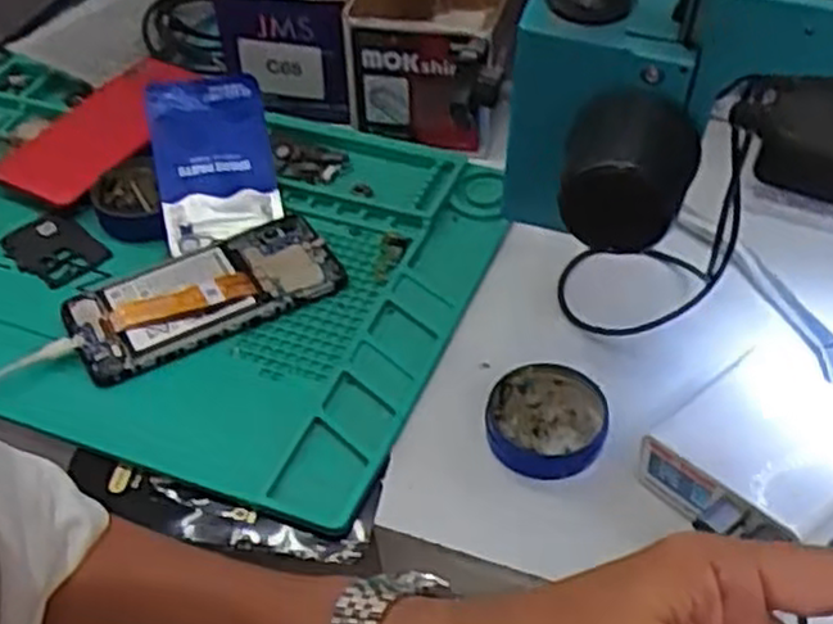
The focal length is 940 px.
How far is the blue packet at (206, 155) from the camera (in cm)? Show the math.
Edge pixels: (197, 79), (228, 238)
Real span parallel to the image plane ~ 10.7 cm
Span in the image = sqrt((228 - 197)**2 + (238 - 79)**2) = 162 px
Distance = focal length * real span / span in the image = 940 * 10.7 / 162 = 62.1 cm
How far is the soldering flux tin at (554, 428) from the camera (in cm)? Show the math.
Edge pixels: (484, 421), (609, 421)
Real span parallel to the image plane ~ 6.5 cm
Span in the image = 609 - 484 = 125 px
Distance = focal length * real span / span in the image = 940 * 6.5 / 125 = 48.9 cm
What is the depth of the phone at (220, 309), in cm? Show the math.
Edge pixels: (77, 351), (329, 247)
Real span parallel to the image plane ~ 16.4 cm
Span in the image = sqrt((329 - 77)**2 + (351 - 247)**2) = 273 px
Distance = focal length * real span / span in the image = 940 * 16.4 / 273 = 56.5 cm
